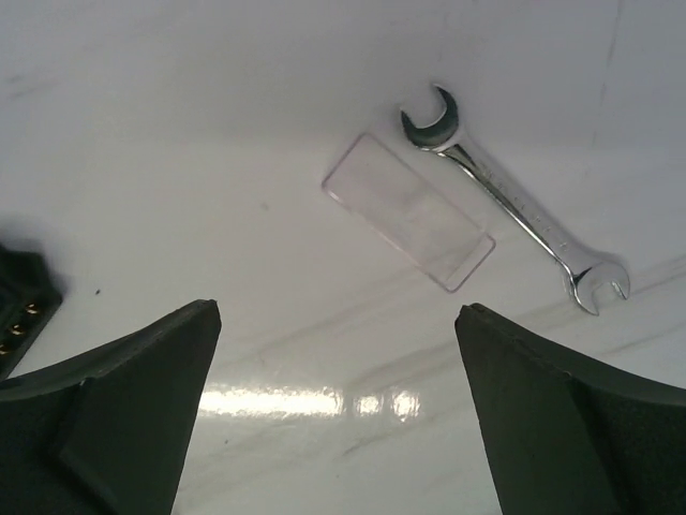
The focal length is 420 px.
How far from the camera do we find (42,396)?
0.210 ft

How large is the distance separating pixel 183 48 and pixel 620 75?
0.232m

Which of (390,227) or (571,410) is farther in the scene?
(390,227)

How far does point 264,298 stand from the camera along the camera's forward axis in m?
0.246

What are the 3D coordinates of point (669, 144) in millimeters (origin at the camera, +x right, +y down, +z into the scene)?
(181, -65, 233)

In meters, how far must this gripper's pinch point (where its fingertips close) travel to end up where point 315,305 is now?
0.100

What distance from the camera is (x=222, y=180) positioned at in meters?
0.232

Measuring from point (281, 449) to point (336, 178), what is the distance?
172 mm

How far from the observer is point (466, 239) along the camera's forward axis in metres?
0.242

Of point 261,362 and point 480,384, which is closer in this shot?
point 480,384

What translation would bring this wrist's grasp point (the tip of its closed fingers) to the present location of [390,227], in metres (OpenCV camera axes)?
(0.031, -0.036, 0.091)

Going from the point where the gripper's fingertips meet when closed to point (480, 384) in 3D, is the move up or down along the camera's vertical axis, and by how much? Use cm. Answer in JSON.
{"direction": "down", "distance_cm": 2.0}

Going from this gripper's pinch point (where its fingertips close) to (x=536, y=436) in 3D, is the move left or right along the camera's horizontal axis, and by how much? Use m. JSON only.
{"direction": "right", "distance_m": 0.047}

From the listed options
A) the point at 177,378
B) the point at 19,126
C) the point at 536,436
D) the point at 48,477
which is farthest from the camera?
the point at 19,126

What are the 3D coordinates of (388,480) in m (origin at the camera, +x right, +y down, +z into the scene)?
(0.028, 0.143, 0.272)

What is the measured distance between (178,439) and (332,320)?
14.1 cm

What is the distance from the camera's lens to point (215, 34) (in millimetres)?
216

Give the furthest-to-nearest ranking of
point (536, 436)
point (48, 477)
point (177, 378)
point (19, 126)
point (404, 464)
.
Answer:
point (404, 464) > point (19, 126) > point (177, 378) > point (536, 436) > point (48, 477)

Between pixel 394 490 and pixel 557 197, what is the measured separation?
0.209m

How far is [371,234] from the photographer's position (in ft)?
0.787

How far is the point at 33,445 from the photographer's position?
0.061 meters

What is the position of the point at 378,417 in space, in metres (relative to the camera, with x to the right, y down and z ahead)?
(0.020, 0.099, 0.263)

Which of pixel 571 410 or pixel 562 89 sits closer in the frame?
pixel 571 410

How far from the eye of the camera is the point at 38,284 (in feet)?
0.772

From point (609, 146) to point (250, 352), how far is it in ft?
0.778

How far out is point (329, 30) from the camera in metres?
0.217
